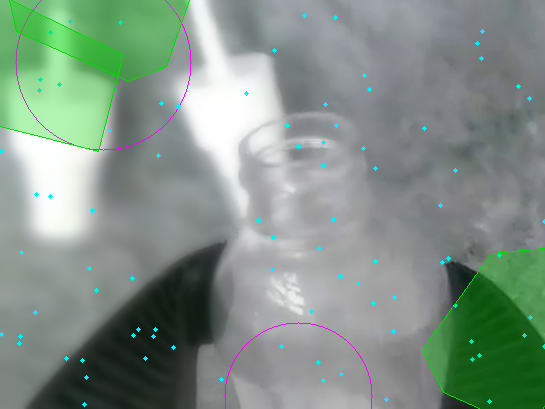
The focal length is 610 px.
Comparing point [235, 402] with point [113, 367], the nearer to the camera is point [113, 367].
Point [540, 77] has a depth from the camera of 15.4 centimetres.
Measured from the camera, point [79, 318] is 19.9 centimetres away.
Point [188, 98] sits 15.9 centimetres from the camera.
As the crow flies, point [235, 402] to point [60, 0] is 13.4 centimetres.
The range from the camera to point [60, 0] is 15.7 centimetres.
